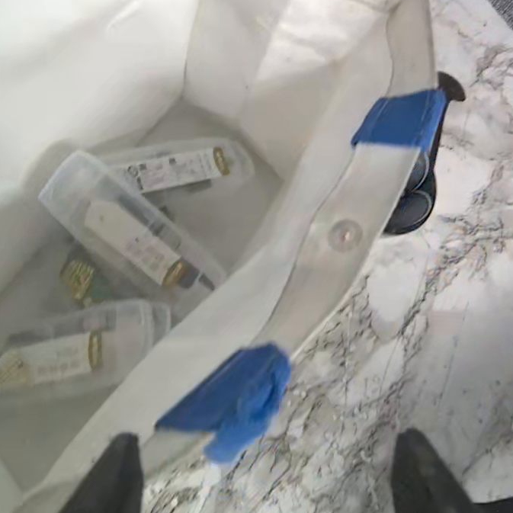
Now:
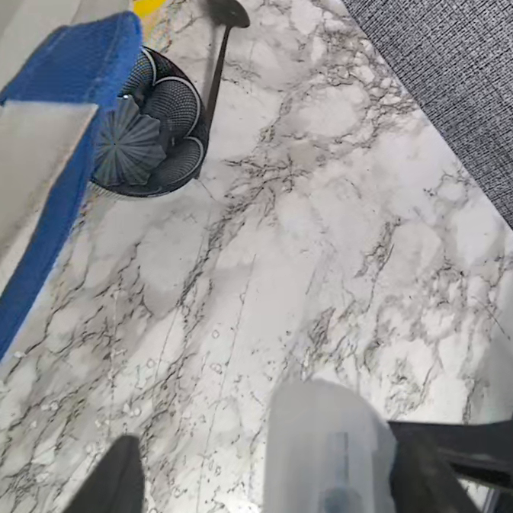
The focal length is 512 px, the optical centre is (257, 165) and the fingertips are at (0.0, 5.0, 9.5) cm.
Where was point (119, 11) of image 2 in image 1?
[426, 88]
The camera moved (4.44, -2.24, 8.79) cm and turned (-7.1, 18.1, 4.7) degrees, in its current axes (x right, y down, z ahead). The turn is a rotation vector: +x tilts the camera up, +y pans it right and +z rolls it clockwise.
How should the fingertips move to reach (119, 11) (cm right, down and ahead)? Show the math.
Same point in image 1: (426, 88)
Lens distortion: small
With the camera's turn undone = (426, 88) rotated by (7.1, -18.1, -4.7) degrees = (251, 20)
Parallax in x = 251 − 119 = 132 px
Pixels from centre = 251 − 257 = -6 px
Depth = (focal length × move right − pixels from centre × move ahead) ÷ parallax = (512 × 4.44 − (-6) × 8.79) ÷ 132 = (2273.28 − (-52.74)) ÷ 132 = 2326.02 ÷ 132 = 17.6 cm
Right of the camera ≈ -4.8 cm
Down from the camera ≈ -5.0 cm
Offset = (right, down, depth) − fingertips = (-4.8, -5.0, 17.6) − (0.0, 5.0, 9.5) = (-4.8, -10.0, 8.1) cm
Between the fingers? no
